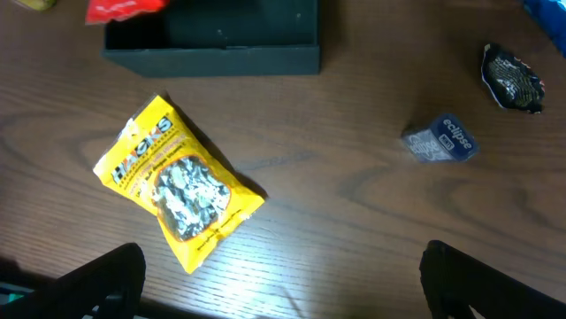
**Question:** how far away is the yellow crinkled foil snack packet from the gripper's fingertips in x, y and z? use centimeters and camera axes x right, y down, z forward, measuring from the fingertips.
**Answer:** -12.9, -2.4, 20.4

